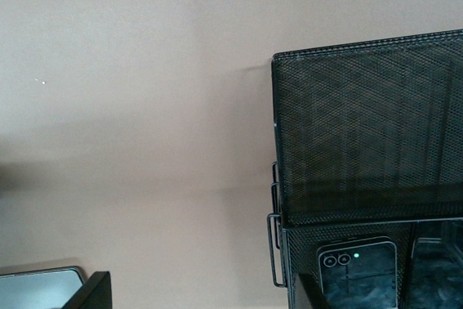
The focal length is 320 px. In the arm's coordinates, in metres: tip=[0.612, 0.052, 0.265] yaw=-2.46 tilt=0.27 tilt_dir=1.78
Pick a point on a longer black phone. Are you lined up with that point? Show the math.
Longer black phone: pixel (446, 292)
Going straight down, the gripper lands at: (242, 140)
Error right in the image ≈ 0.206 m
Error up in the image ≈ -0.108 m
Image right, in the arm's axes = (cos(yaw), sin(yaw)) = (cos(-2.46), sin(-2.46)) = (-0.777, -0.630)
Image up, in the arm's axes = (-sin(yaw), cos(yaw)) = (0.630, -0.777)
Move = error right × image right + error up × image up = 0.206 × (-0.777, -0.630) + (-0.108) × (0.630, -0.777) = (-0.228, -0.046) m
Goal = tip + move = (0.612, 0.052) + (-0.228, -0.046) = (0.384, 0.006) m
Length of the move = √((-0.228)² + (-0.046)²) = 0.233 m
Lined up (within 0.02 m)? 0.233 ≥ 0.02, so no
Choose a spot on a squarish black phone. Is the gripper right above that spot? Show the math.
Squarish black phone: pixel (356, 275)
Going straight down, the gripper lands at: (242, 140)
Error right in the image ≈ 0.121 m
Error up in the image ≈ -0.093 m
Image right, in the arm's axes = (cos(yaw), sin(yaw)) = (cos(-2.46), sin(-2.46)) = (-0.777, -0.630)
Image up, in the arm's axes = (-sin(yaw), cos(yaw)) = (0.630, -0.777)
Move = error right × image right + error up × image up = 0.121 × (-0.777, -0.630) + (-0.093) × (0.630, -0.777) = (-0.153, -0.004) m
Goal = tip + move = (0.612, 0.052) + (-0.153, -0.004) = (0.459, 0.048) m
Length of the move = √((-0.153)² + (-0.004)²) = 0.153 m
Lined up (within 0.02 m)? 0.153 ≥ 0.02, so no
